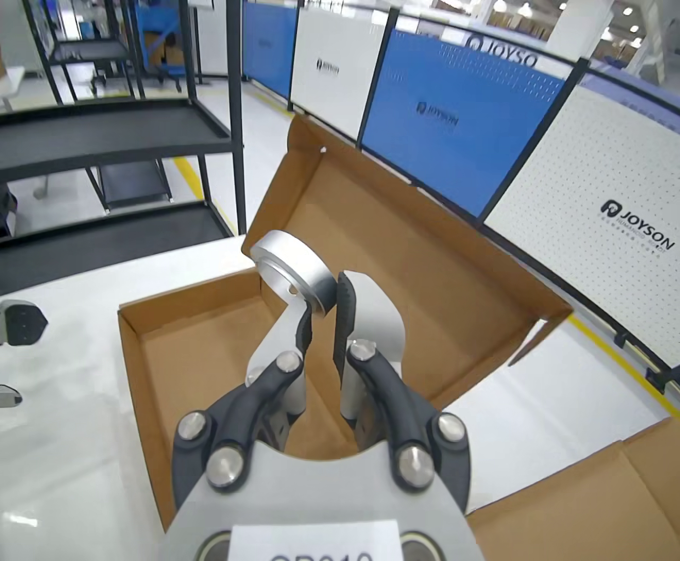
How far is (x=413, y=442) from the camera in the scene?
0.062 metres

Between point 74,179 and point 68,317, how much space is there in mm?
1760

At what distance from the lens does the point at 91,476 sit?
0.252 metres

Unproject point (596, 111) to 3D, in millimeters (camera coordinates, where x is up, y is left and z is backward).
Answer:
(846, -1302, -1140)

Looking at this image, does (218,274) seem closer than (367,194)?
No

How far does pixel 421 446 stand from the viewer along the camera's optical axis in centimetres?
6.2

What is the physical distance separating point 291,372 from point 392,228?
0.679 ft

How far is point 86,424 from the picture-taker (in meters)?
0.280

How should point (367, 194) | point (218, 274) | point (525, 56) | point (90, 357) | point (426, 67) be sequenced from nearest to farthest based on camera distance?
point (367, 194), point (90, 357), point (218, 274), point (525, 56), point (426, 67)

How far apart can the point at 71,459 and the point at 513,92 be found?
6.874ft

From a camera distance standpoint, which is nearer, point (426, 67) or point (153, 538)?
point (153, 538)

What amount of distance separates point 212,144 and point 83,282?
352mm

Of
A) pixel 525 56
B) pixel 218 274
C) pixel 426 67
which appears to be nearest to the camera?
pixel 218 274

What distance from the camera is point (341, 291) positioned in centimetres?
11.5

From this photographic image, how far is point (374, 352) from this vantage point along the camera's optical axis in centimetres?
8.3

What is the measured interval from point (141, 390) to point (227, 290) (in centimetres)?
17.2

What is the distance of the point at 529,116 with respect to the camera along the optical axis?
1323mm

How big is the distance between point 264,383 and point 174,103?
2.821 feet

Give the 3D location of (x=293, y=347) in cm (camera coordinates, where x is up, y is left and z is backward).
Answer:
(-2.5, 1.6, -9.3)

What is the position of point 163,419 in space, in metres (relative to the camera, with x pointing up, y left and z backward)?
(-0.172, 0.211, -0.300)

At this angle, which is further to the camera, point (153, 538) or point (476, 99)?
point (476, 99)

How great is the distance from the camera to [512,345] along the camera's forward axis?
0.179 metres

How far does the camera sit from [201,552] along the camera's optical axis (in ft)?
0.144
